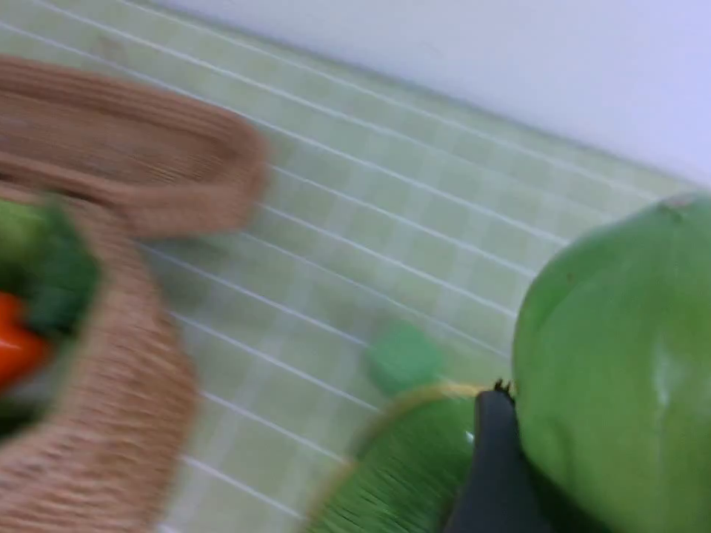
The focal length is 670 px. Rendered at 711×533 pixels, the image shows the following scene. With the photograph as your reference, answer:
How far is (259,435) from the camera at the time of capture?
429 millimetres

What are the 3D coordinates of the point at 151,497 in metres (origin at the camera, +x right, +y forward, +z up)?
(-0.114, 0.382, -0.130)

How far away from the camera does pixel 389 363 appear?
1.463 feet

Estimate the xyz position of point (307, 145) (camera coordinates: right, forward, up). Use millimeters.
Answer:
(-41, 588, 105)

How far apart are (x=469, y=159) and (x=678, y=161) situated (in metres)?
0.186

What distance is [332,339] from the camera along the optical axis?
47.1cm

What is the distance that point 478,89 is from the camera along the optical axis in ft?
2.035

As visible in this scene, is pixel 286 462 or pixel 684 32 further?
pixel 684 32

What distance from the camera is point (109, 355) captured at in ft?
1.047

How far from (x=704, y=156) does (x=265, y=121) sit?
1.266 feet

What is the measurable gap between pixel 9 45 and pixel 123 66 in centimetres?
11.3

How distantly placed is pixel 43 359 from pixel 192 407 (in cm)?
9.0

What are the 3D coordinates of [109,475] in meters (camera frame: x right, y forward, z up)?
(-0.122, 0.341, -0.104)

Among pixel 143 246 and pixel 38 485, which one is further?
pixel 143 246

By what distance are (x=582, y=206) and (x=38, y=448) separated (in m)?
0.436

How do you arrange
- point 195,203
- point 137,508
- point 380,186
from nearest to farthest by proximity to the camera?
point 137,508 < point 195,203 < point 380,186

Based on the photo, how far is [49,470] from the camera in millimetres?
304

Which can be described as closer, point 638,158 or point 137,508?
point 137,508

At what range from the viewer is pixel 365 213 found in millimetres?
543

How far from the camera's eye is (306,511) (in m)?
0.397

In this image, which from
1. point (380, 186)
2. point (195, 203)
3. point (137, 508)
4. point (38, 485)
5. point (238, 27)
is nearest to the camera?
point (38, 485)

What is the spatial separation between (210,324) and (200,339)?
0.044ft

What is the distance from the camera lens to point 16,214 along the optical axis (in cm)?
37.9
